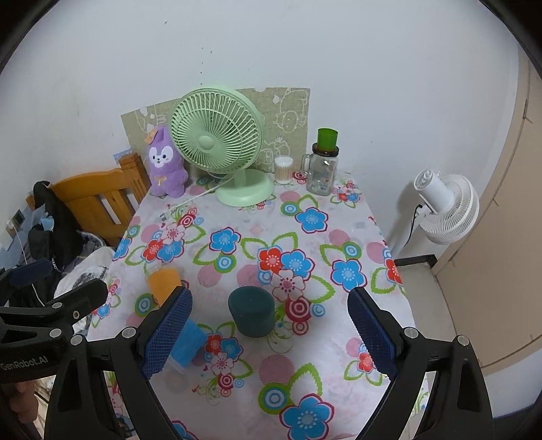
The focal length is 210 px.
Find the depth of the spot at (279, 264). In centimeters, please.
Roughly 43.2 cm from the viewpoint.
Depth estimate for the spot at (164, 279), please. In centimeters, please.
Close to 34.1 cm.
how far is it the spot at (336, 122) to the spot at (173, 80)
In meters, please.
~0.501 m
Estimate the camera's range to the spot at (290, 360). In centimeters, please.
Approximately 29.9 cm.
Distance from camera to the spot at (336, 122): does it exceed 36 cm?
Yes.
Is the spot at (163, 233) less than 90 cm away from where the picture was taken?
Yes.
